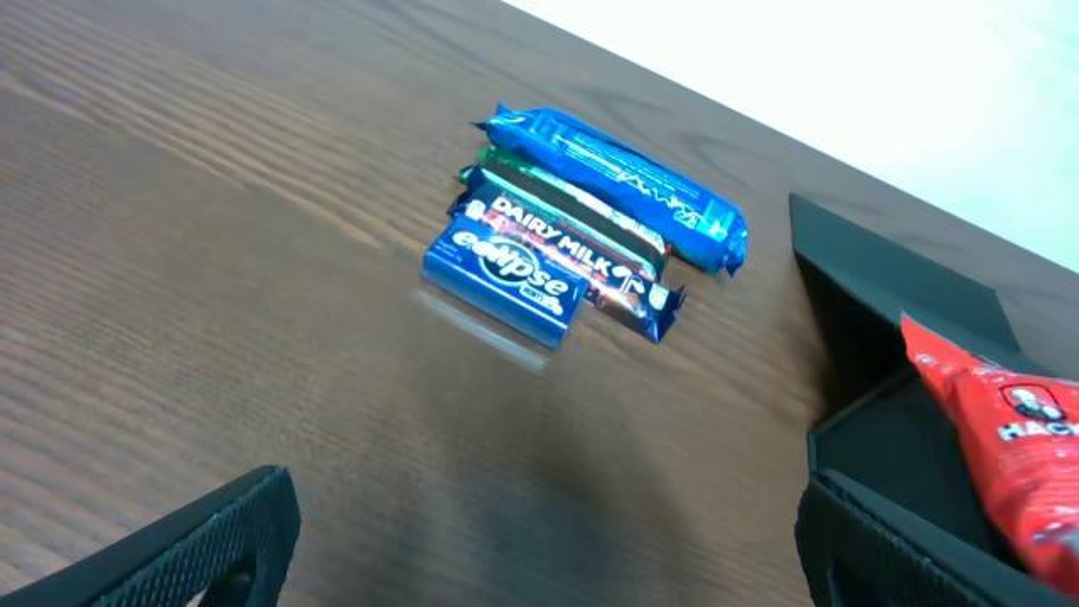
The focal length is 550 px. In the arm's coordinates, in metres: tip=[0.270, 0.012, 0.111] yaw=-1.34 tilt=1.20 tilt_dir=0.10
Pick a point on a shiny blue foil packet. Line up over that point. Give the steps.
Shiny blue foil packet: at (542, 134)
Going straight down, the gripper lands: below the image
Offset right in the image ~ 0.028 m
Offset up in the image ~ 0.258 m
Image right, in the arm's axes = (cos(yaw), sin(yaw)) = (cos(-1.34), sin(-1.34)) = (0.229, -0.973)
Image up, in the arm's axes = (-sin(yaw), cos(yaw)) = (0.973, 0.229)
Move = offset right * image right + offset up * image up = 0.028 * (0.229, -0.973) + 0.258 * (0.973, 0.229) = (0.257, 0.032) m
New position = tip + move = (0.270, 0.012) + (0.257, 0.032) = (0.527, 0.044) m
Distance to move = sqrt(0.257**2 + 0.032**2) = 0.259 m
Lined up before moving (within 0.02 m)? 0.259 >= 0.02, so no
